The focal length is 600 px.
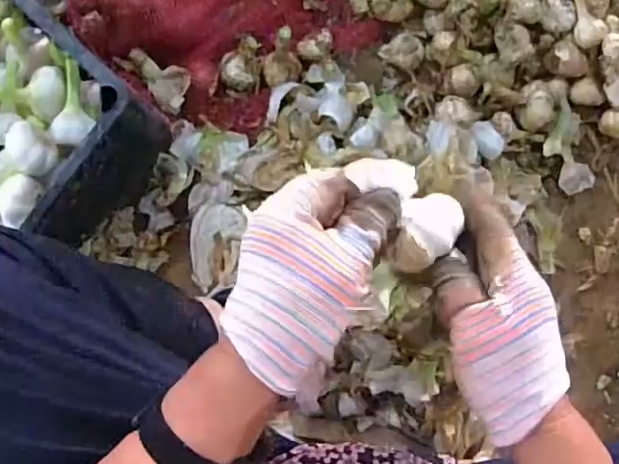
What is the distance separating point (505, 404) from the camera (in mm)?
318

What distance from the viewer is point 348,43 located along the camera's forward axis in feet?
2.422

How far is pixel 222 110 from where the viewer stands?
2.370 feet

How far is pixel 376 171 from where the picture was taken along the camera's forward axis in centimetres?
33.9

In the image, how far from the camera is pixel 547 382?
0.315 m

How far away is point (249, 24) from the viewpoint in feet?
2.297

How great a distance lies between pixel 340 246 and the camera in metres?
0.313

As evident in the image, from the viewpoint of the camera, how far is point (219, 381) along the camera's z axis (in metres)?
0.307

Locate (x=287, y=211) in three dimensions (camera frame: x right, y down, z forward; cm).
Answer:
(-1.2, -1.1, 31.7)

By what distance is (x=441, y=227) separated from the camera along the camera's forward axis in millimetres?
351

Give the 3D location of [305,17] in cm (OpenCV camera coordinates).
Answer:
(-0.6, -27.4, 72.9)

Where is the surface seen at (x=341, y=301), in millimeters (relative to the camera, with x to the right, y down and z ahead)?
(17, 36, 308)
